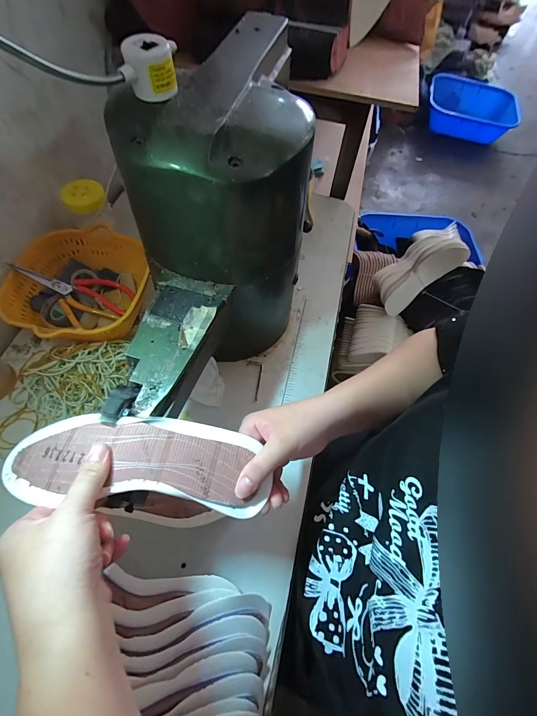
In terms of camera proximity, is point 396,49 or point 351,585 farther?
point 396,49

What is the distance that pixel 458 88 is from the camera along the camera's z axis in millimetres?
1955

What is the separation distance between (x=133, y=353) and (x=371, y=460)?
27.0 centimetres

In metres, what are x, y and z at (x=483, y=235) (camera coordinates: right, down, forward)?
(1.189, -0.675, 1.715)

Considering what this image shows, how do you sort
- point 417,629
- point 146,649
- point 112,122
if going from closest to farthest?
point 417,629
point 112,122
point 146,649

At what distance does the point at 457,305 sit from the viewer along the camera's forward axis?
88.5cm

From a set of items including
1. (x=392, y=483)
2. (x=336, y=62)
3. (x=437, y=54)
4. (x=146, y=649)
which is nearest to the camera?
(x=392, y=483)

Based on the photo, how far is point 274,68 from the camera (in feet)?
1.208

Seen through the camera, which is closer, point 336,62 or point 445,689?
point 445,689

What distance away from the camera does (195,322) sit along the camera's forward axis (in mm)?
342

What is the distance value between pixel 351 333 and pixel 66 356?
0.814 metres

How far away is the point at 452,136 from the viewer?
76.95 inches

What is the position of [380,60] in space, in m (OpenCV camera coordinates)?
(0.231, -0.610, 0.638)

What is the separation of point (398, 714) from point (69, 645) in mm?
189

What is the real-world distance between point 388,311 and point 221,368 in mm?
627

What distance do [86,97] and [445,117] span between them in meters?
2.185

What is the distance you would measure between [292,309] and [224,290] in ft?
0.789

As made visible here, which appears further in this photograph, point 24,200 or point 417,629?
point 24,200

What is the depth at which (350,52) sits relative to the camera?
2.063 feet

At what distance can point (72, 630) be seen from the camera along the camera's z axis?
16.9 centimetres

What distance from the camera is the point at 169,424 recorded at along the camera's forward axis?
286 mm

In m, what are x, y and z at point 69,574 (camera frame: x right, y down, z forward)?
(-0.119, 0.130, 0.186)

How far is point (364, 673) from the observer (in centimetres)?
25.8
